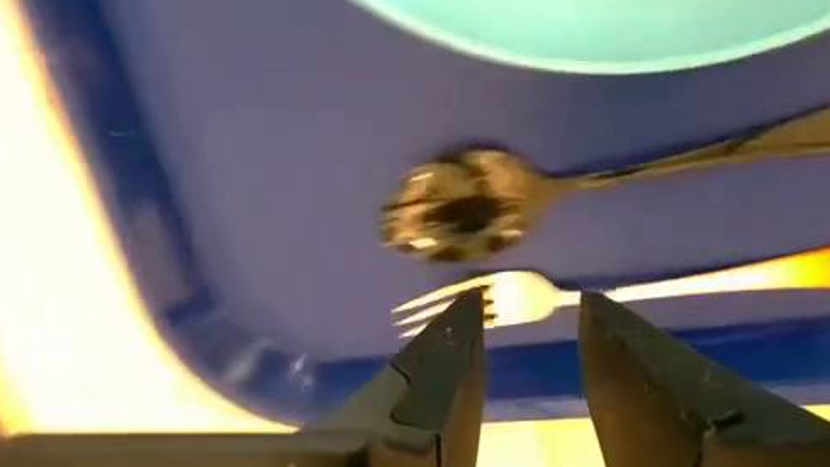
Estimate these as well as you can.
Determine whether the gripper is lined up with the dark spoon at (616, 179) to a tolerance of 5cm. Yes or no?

Yes.

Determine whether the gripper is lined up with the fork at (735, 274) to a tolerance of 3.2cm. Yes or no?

No.

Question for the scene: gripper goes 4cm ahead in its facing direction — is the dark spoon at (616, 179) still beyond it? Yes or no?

Yes.

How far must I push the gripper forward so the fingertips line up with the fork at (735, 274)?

6.8cm.

